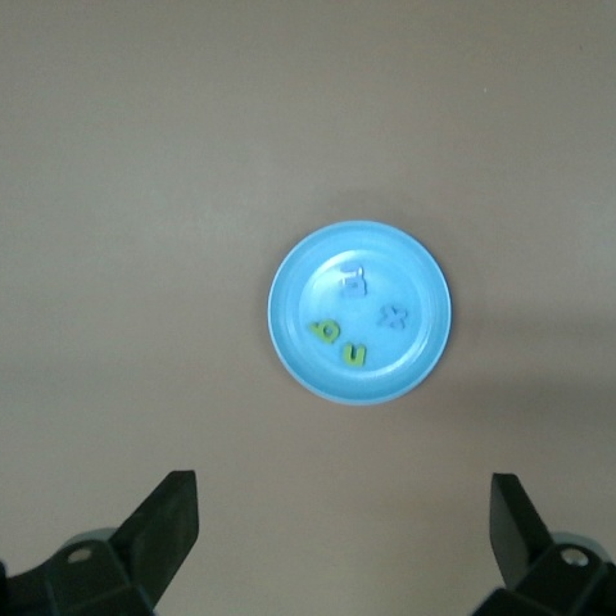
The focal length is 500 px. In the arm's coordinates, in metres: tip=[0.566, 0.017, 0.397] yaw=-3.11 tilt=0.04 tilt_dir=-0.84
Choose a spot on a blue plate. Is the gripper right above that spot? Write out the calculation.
Blue plate: pixel (361, 298)
Going straight down, the gripper lands at: (375, 347)
Gap right in the picture ≈ -0.015 m
Gap up in the picture ≈ 0.057 m
Picture right, in the arm's axes = (cos(yaw), sin(yaw)) = (cos(-3.11), sin(-3.11)) = (-1.000, -0.032)
Picture up, in the arm's axes = (-sin(yaw), cos(yaw)) = (0.032, -1.000)
Move = gap right × picture right + gap up × picture up = -0.015 × (-1.000, -0.032) + 0.057 × (0.032, -1.000) = (0.017, -0.057) m
Target = tip + move = (0.566, 0.017) + (0.017, -0.057) = (0.583, -0.040) m
Length of the move = √(0.017² + (-0.057)²) = 0.059 m
Lined up (within 0.02 m)? 0.059 ≥ 0.02, so no
